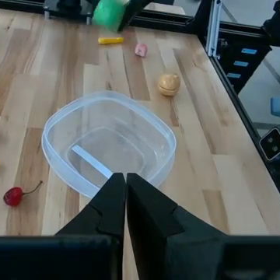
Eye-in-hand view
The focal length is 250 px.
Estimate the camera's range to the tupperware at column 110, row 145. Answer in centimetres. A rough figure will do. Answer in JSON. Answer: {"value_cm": 41}
